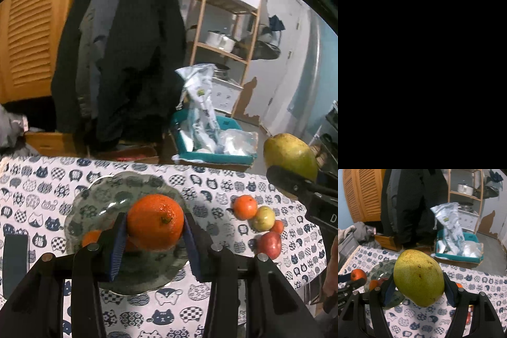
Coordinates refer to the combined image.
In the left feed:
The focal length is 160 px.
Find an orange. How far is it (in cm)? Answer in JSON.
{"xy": [155, 221], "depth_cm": 10.1}
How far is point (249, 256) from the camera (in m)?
0.304
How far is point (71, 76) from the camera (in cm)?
40.2
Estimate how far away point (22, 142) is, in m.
0.637
